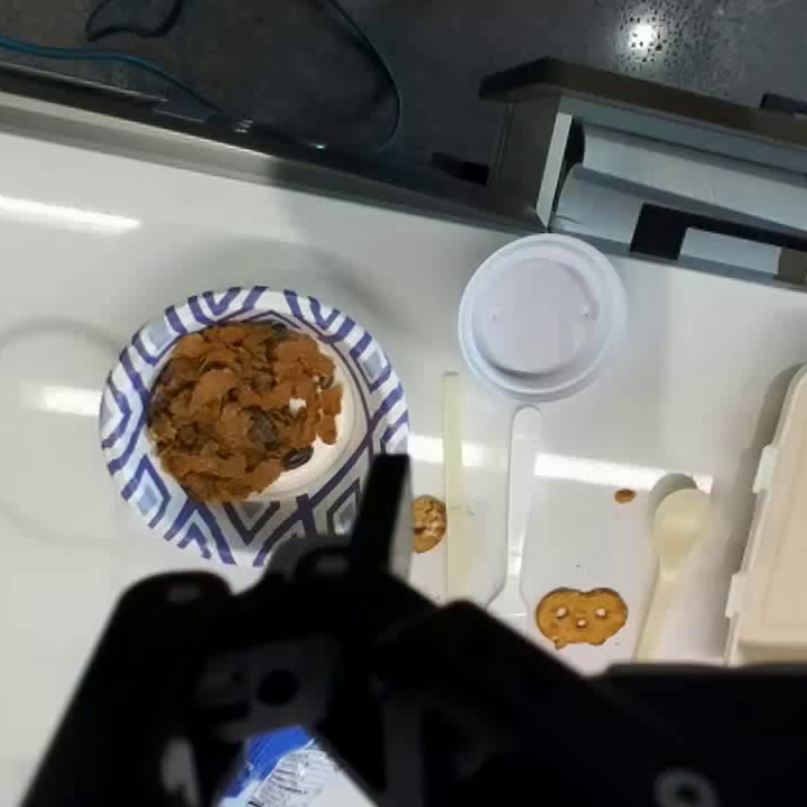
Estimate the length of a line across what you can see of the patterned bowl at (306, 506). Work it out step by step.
True size ≈ 14.8 cm
Opposite edges: (164, 540), (329, 307)
Apparent size = sqrt((329 - 164)^2 + (540 - 307)^2) = 286 px
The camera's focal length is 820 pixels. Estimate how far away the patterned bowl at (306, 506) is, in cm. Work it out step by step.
Distance = focal length * true size / apparent size = 820 * 14.8 / 286 = 42.4 cm
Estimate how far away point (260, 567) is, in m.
0.438
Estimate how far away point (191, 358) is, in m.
0.415
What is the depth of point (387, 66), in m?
1.158
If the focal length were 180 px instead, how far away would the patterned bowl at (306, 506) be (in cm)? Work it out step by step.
Distance = focal length * true size / apparent size = 180 * 14.8 / 286 = 9.3 cm
